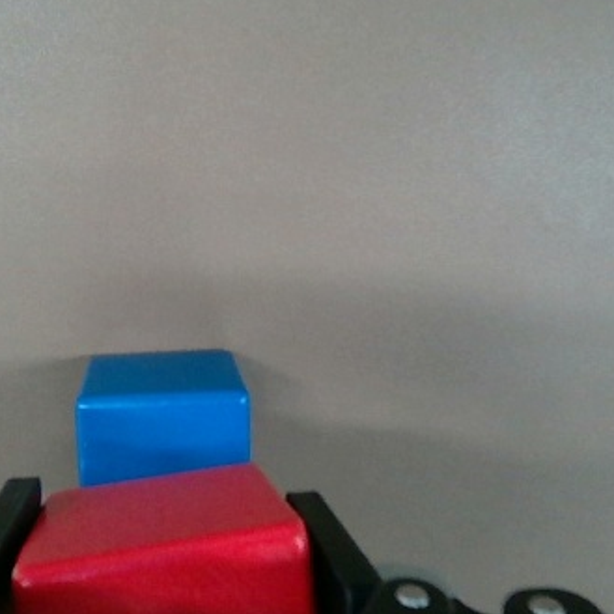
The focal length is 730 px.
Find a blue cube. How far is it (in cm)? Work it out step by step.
Position in the image: (163, 413)
Edges: (76, 422), (251, 410)
Size in pixels = √((251 - 76)² + (422 - 410)²) = 175 px
Real size ≈ 4.9 cm
Distance from the camera = focal length × real size / size in pixels = 730 × 4.9 / 175 = 20.4 cm
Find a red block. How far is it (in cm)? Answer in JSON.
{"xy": [163, 581], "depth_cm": 12.6}
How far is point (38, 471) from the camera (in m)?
0.250
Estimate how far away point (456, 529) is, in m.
0.267
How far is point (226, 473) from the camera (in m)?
0.167
